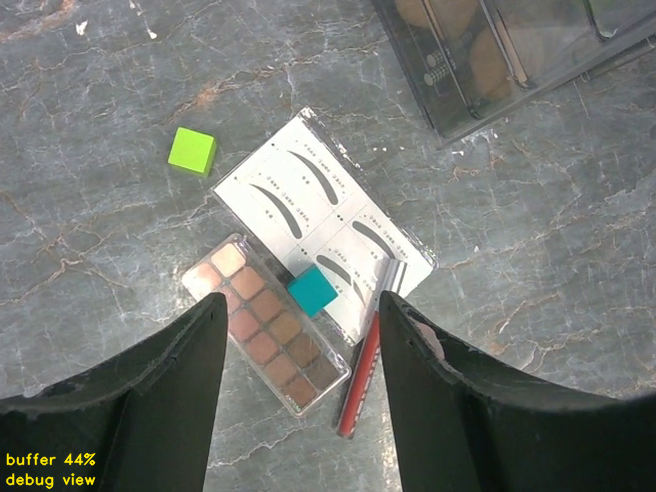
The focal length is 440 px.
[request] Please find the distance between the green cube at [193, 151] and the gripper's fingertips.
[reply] around 17.7 cm
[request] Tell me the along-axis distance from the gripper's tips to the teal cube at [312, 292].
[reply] around 8.4 cm
